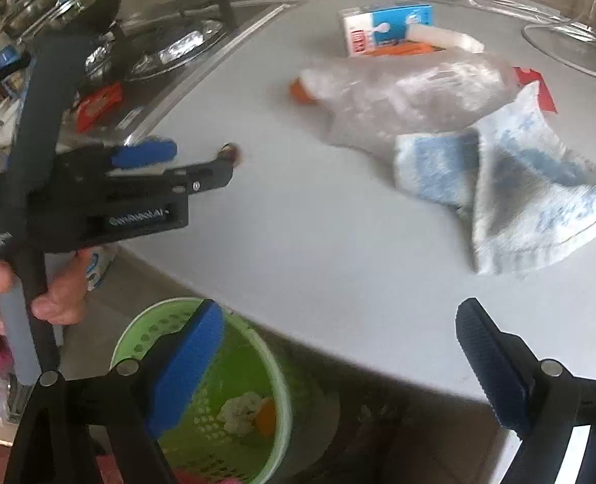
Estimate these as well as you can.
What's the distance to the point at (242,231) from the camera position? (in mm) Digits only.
234

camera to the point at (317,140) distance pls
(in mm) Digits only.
265

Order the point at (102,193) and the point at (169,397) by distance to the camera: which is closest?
point at (169,397)

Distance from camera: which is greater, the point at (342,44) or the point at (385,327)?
point at (342,44)

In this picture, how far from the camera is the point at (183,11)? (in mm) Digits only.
629

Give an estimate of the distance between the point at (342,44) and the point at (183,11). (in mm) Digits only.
576

